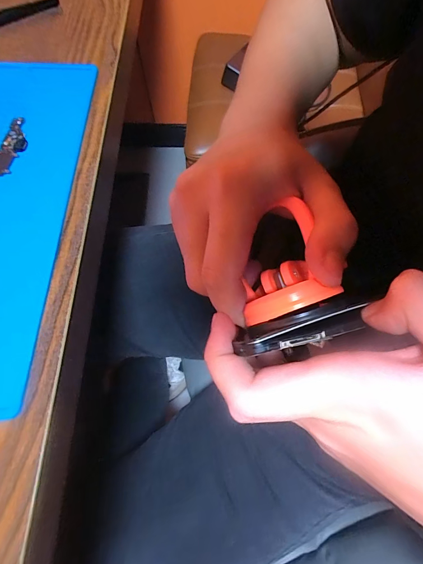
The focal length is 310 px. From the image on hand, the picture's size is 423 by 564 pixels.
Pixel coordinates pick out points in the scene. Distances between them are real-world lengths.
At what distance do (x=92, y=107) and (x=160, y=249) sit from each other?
0.178 m

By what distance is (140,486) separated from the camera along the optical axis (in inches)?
16.77

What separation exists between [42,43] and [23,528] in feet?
1.440

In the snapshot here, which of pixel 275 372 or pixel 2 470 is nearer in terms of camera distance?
pixel 275 372

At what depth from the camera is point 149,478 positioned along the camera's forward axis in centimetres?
42.7

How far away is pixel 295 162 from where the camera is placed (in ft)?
0.519

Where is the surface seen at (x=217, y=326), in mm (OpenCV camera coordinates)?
(4, 21, 157)

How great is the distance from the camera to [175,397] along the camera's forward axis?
0.814 metres

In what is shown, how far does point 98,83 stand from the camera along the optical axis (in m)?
0.313

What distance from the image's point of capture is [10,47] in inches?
13.89

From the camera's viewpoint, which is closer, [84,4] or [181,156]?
[84,4]

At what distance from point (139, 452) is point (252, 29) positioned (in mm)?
1211

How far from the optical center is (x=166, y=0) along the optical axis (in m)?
0.672

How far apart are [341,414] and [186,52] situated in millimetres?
1108

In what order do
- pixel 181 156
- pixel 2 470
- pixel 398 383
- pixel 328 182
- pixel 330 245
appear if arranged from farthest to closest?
pixel 181 156 > pixel 2 470 > pixel 328 182 > pixel 330 245 > pixel 398 383

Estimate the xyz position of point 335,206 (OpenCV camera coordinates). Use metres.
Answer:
(0.061, -0.037, 0.147)

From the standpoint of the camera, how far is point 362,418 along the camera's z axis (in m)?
0.122

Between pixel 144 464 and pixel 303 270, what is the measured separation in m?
0.386

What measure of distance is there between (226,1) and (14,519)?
1071 mm

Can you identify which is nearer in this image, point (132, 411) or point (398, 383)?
point (398, 383)

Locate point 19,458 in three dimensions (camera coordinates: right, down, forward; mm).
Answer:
(-110, 102, 202)

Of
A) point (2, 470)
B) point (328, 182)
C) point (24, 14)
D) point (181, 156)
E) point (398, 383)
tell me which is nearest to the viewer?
point (398, 383)

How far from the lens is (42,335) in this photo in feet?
0.739
